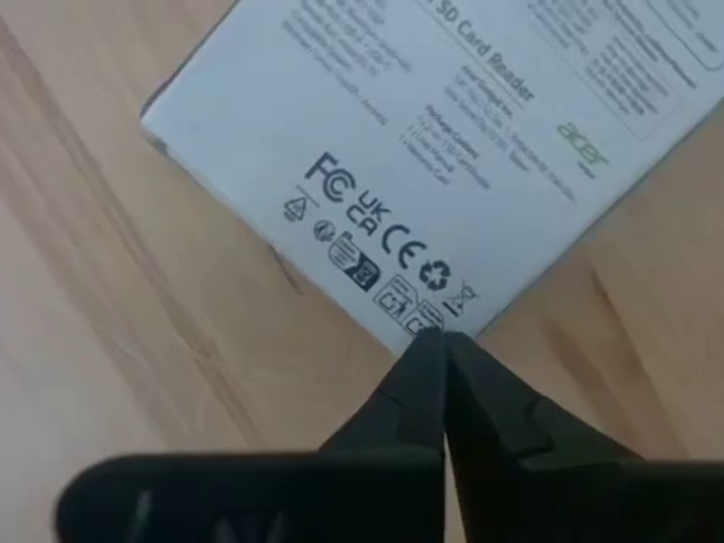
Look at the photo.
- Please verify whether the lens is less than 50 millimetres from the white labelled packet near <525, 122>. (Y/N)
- N
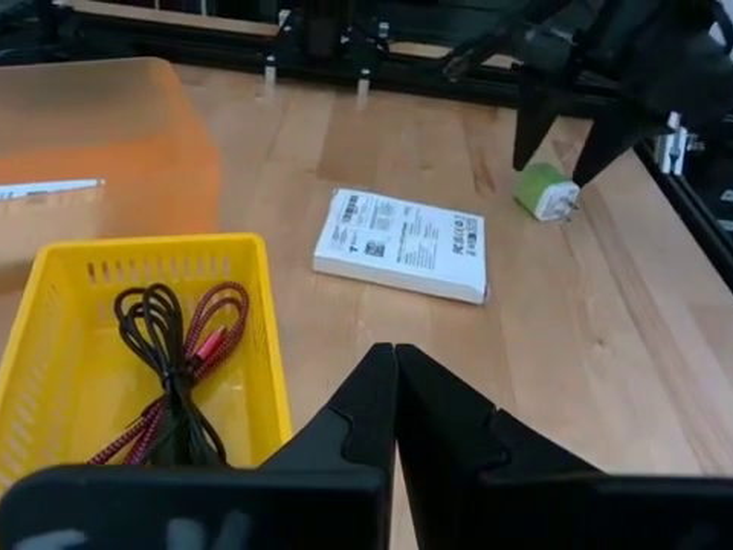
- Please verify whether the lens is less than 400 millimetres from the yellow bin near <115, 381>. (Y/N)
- Y
